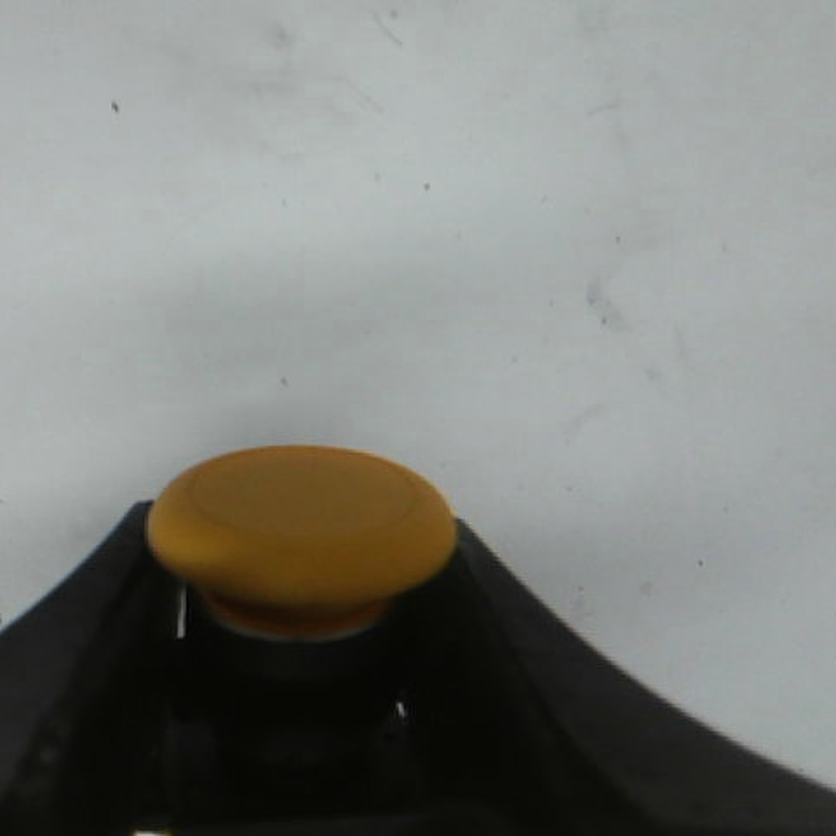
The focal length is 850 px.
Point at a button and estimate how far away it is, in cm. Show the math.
Location: (298, 540)
Opposite edges: (148, 541), (455, 541)
Span in pixels = 455 - 148 = 307 px
Physical span ~ 3.7 cm
Distance = focal length * physical span / span in pixels = 850 * 3.7 / 307 = 10.2 cm
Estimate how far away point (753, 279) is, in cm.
24.3
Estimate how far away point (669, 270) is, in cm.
24.2
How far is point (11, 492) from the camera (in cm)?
23.3
